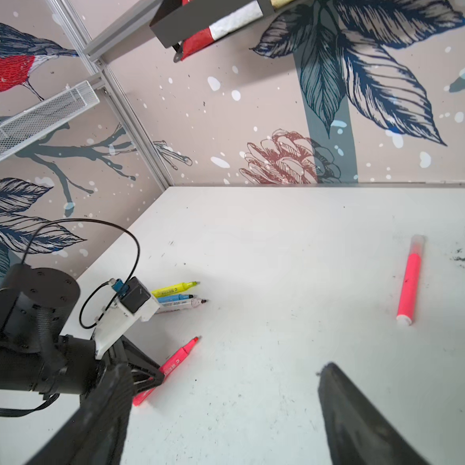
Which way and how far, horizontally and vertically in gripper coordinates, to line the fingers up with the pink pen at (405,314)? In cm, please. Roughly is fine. Right by 21 cm, down by 14 cm.
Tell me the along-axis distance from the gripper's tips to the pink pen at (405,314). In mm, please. 169 mm.
